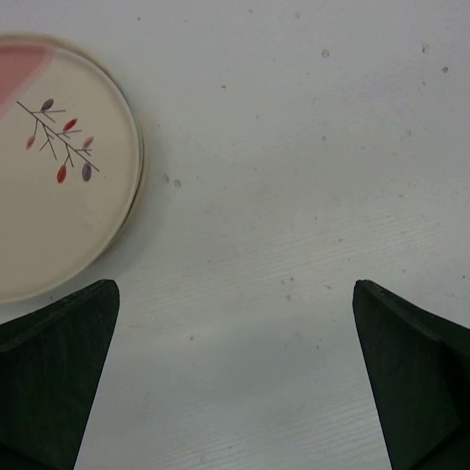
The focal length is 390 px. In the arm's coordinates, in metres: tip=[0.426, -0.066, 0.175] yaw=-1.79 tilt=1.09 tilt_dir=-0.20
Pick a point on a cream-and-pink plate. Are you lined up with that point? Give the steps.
Cream-and-pink plate: pixel (36, 155)
Where the gripper would land if it went straight down: (250, 309)
Gap right in the image ≈ -0.166 m
Gap up in the image ≈ 0.119 m
Image right, in the arm's axes = (cos(yaw), sin(yaw)) = (cos(-1.79), sin(-1.79)) = (-0.217, -0.976)
Image up, in the arm's axes = (-sin(yaw), cos(yaw)) = (0.976, -0.217)
Move = gap right × image right + gap up × image up = -0.166 × (-0.217, -0.976) + 0.119 × (0.976, -0.217) = (0.152, 0.136) m
Target = tip + move = (0.426, -0.066) + (0.152, 0.136) = (0.578, 0.070) m
Distance to move = √(0.152² + 0.136²) = 0.204 m
Lined up (within 0.02 m)? 0.204 ≥ 0.02, so no
